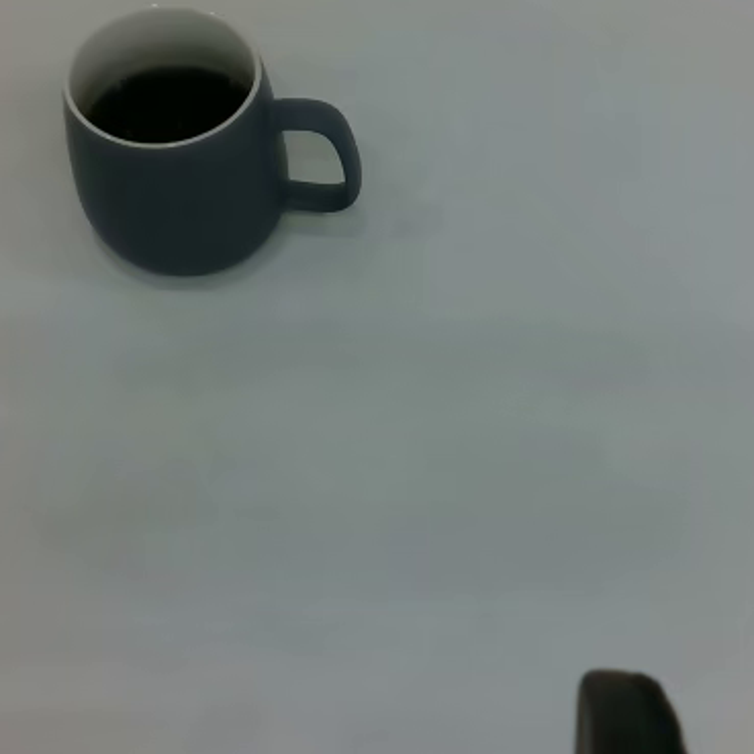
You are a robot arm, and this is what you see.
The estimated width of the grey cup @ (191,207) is 10 centimeters.
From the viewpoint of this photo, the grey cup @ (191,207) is 53 centimeters away.
